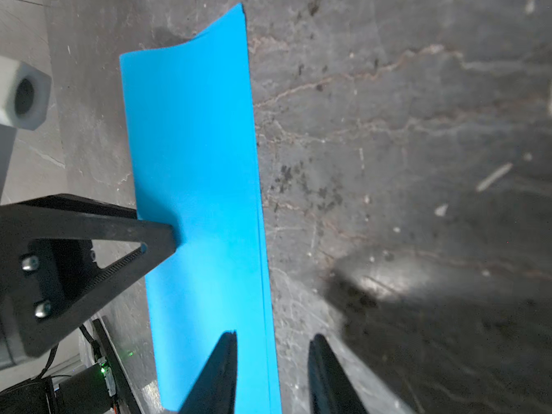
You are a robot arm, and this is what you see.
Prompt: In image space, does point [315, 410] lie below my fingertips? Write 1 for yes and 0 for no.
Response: 1.

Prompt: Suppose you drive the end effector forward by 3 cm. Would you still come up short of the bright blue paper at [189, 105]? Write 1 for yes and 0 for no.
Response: 1

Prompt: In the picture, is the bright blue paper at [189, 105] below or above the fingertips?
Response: Above.

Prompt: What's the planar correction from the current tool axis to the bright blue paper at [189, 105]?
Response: Left 4.1 cm, up 5.9 cm.

